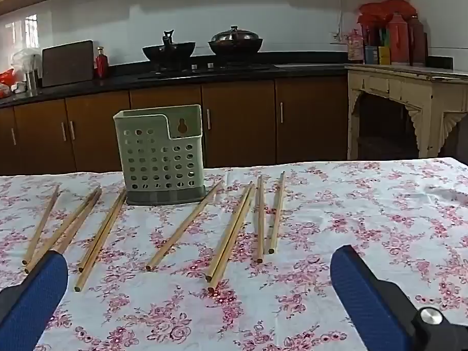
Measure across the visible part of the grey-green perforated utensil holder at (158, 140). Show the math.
True size ≈ 12.5 cm
Opposite edges: (121, 159), (202, 153)
Size in pixels = √((202 − 121)² + (159 − 153)²) = 81 px
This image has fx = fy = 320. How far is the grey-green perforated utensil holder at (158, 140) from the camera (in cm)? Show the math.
Distance = focal length × true size / size in pixels = 320 × 12.5 / 81 = 49.4 cm
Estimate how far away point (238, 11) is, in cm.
197.3
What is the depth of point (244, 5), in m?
1.958
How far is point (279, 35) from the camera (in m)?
2.002
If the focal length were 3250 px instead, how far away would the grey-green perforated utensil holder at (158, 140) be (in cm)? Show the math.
Distance = focal length × true size / size in pixels = 3250 × 12.5 / 81 = 501.5 cm
